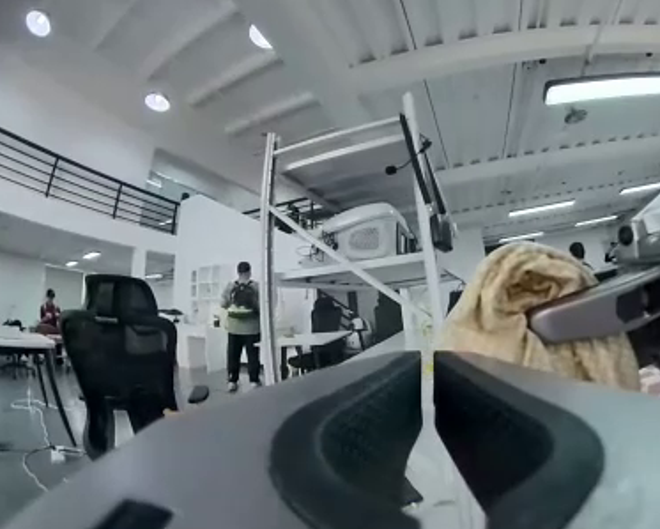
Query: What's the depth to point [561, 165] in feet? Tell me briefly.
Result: Looking through the camera, point [561, 165] is about 7.9 ft away.
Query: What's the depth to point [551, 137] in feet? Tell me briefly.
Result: Looking through the camera, point [551, 137] is about 6.8 ft away.
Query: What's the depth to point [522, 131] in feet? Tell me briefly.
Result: Looking through the camera, point [522, 131] is about 6.8 ft away.
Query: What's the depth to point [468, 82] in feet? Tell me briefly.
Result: Looking through the camera, point [468, 82] is about 5.2 ft away.
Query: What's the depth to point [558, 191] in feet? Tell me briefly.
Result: Looking through the camera, point [558, 191] is about 11.1 ft away.
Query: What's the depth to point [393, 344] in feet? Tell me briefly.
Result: Looking through the camera, point [393, 344] is about 5.9 ft away.
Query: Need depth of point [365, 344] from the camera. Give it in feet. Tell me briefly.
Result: Point [365, 344] is at a depth of 11.3 ft.
